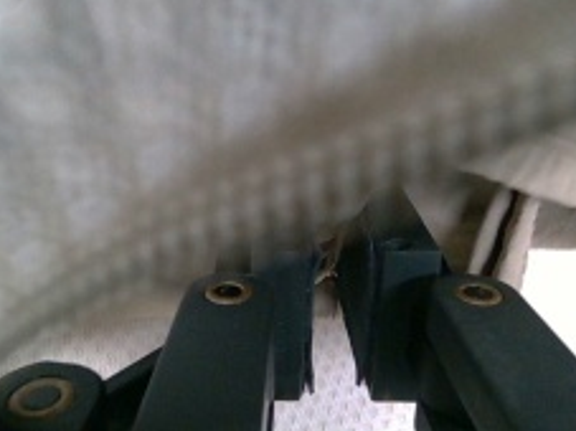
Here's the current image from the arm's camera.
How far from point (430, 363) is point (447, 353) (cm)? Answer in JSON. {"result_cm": 1.0}
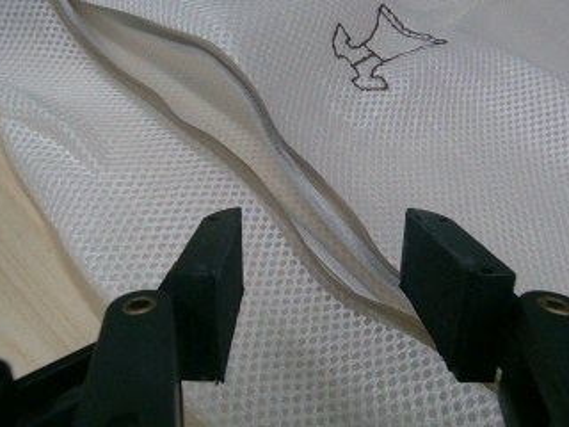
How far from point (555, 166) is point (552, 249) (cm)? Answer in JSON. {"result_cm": 5.2}
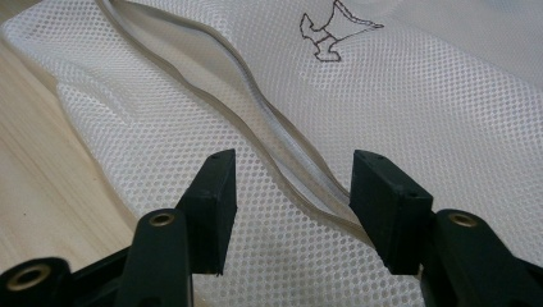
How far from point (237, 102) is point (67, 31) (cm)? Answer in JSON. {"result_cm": 15.9}
